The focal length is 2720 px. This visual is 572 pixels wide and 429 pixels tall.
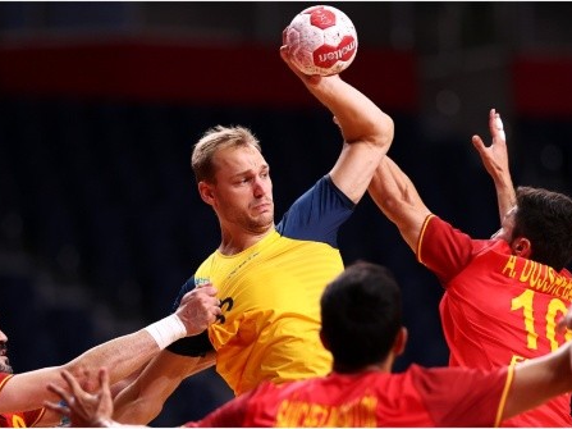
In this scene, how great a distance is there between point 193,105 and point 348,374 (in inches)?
895

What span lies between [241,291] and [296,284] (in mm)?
271

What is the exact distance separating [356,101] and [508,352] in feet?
4.14

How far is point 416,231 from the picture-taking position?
1204 cm

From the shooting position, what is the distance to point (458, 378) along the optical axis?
8549 millimetres

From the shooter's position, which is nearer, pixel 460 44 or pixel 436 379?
pixel 436 379

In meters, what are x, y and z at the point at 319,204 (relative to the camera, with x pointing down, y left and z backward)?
(-0.04, -0.14, -11.38)

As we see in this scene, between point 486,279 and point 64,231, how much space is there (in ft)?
53.6

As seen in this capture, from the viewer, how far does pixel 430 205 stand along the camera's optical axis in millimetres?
30208

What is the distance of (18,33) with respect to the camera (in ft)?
103

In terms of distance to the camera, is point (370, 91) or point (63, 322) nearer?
point (63, 322)

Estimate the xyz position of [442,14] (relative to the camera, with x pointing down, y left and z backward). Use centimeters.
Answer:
(-252, -197, -3441)

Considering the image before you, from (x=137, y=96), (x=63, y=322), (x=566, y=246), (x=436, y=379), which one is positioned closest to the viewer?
(x=436, y=379)

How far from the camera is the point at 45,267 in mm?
28211

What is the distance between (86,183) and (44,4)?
12.5 feet

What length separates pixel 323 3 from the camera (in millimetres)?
30345

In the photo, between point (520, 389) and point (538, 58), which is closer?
point (520, 389)

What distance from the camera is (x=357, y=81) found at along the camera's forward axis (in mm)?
32565

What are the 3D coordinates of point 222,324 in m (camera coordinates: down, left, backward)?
(0.45, 0.26, -11.23)

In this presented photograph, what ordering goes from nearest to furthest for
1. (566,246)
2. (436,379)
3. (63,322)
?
(436,379)
(566,246)
(63,322)

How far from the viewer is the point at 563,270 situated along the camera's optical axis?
12.6 meters

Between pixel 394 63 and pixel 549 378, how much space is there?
968 inches

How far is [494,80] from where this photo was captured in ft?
109
